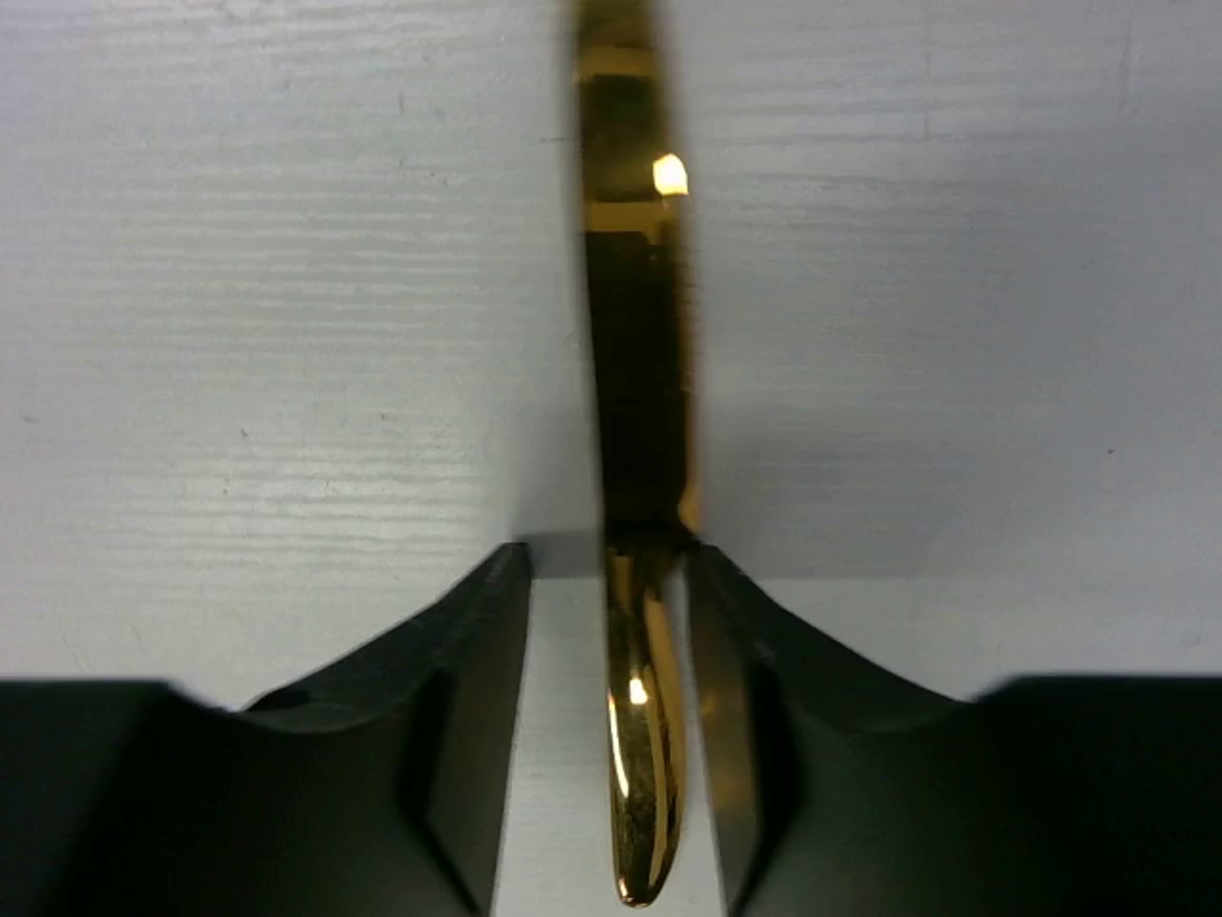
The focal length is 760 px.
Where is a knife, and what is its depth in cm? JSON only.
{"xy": [634, 176], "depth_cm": 11.9}
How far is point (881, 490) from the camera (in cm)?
14.2
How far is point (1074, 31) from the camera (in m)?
0.11
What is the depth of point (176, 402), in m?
0.14
